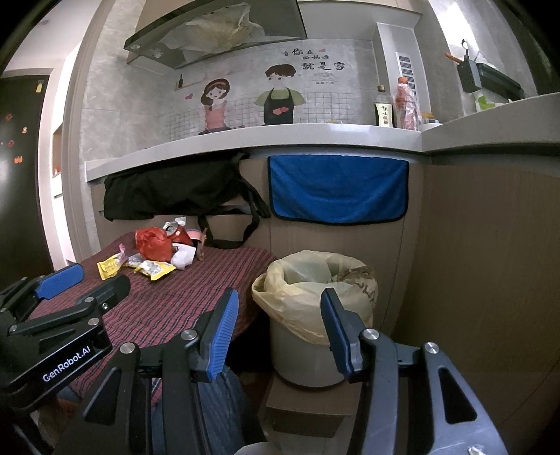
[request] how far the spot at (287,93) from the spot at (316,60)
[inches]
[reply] 10.6 in
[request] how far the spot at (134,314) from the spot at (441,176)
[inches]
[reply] 27.2 in
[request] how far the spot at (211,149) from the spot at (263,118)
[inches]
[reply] 25.3 in
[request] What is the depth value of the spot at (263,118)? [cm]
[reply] 103.2 cm
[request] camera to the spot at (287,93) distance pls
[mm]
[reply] 960 mm
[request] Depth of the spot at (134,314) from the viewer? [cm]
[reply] 31.2 cm
